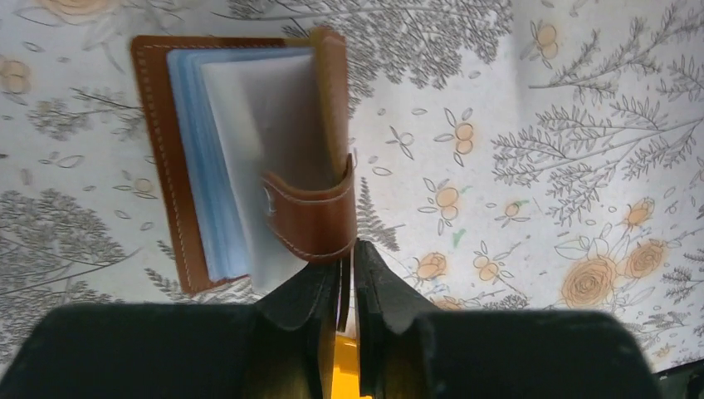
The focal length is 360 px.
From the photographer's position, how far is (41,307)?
18.4 centimetres

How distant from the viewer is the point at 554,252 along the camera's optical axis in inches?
8.89

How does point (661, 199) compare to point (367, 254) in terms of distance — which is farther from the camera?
point (661, 199)

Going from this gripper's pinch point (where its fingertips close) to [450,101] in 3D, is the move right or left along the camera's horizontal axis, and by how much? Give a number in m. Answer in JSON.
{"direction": "right", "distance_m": 0.051}

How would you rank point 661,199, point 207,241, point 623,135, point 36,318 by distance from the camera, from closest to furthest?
1. point 36,318
2. point 207,241
3. point 623,135
4. point 661,199

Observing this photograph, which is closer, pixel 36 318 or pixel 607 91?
pixel 36 318

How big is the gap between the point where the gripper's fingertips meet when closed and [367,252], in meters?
0.025

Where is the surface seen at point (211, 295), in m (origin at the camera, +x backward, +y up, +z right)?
(-0.197, -0.051, -0.079)

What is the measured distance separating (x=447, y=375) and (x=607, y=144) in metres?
0.222

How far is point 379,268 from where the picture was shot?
0.108 m

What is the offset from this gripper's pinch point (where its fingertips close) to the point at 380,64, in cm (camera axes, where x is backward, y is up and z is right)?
(-2.0, 8.5, 1.5)

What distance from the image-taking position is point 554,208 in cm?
21.4

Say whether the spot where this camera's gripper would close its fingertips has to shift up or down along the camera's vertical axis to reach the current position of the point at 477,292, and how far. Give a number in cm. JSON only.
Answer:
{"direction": "down", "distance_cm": 3.8}

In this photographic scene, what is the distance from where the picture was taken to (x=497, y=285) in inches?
8.97

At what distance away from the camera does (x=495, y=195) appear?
0.205 metres

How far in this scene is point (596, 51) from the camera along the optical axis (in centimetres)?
18.4

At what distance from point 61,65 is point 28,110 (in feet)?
0.083

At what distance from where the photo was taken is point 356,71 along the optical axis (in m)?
0.168

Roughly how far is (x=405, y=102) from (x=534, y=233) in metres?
0.116

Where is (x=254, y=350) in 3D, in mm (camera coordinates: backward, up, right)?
(-43, -18, -12)

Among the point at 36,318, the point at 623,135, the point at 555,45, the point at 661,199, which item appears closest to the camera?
the point at 36,318

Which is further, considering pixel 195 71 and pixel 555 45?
pixel 555 45

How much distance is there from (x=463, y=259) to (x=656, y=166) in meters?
0.131

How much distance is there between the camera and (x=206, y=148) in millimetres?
128

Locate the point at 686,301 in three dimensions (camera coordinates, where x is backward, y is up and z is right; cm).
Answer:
(-26.2, -7.3, 24.6)

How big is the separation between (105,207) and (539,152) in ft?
0.751

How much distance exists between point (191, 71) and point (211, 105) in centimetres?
1.3
